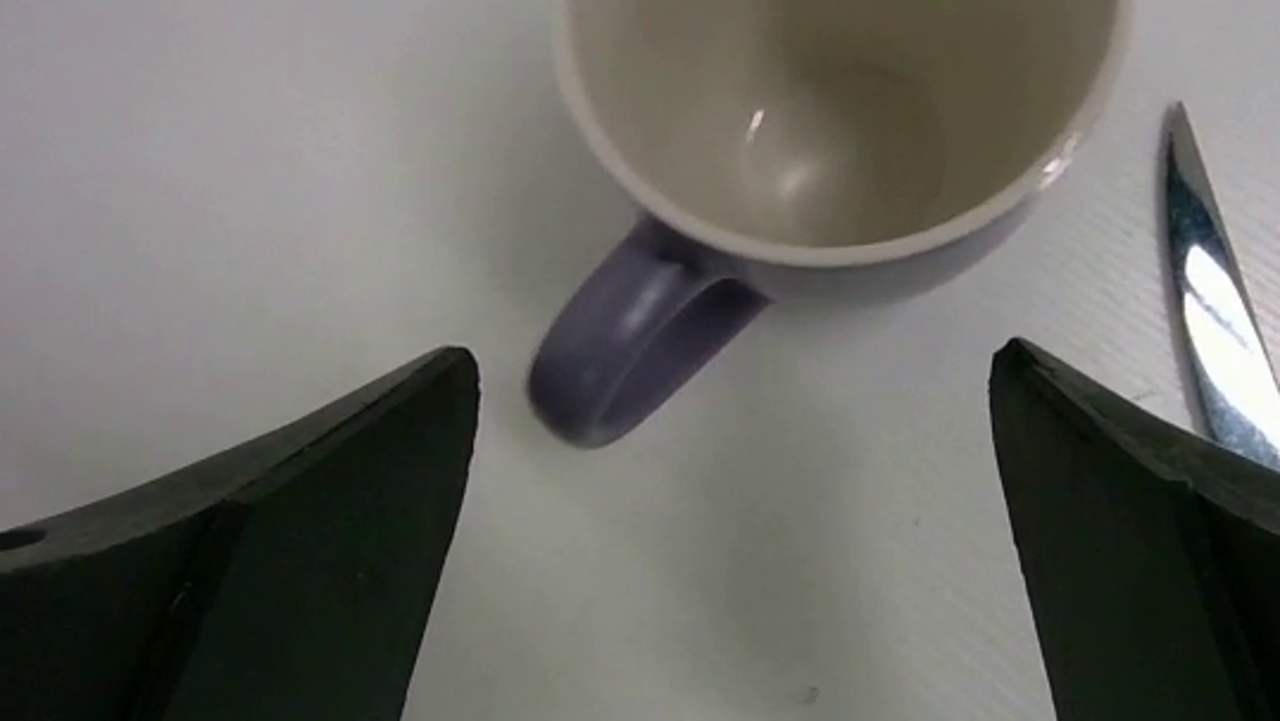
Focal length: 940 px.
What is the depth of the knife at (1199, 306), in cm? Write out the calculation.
Physical size: about 1.7 cm
Opposite edges: (1173, 316), (1245, 291)
Apparent size = sqrt((1245 - 1173)^2 + (316 - 291)^2) = 76 px
Depth = focal length * physical size / apparent size = 940 * 1.7 / 76 = 21.0 cm
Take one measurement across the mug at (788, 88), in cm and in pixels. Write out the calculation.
Physical size: about 7.4 cm
Opposite edges: (557, 74), (1098, 107)
Apparent size = sqrt((1098 - 557)^2 + (107 - 74)^2) = 542 px
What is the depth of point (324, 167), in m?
0.244
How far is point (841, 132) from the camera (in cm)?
22.7
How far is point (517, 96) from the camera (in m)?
0.242
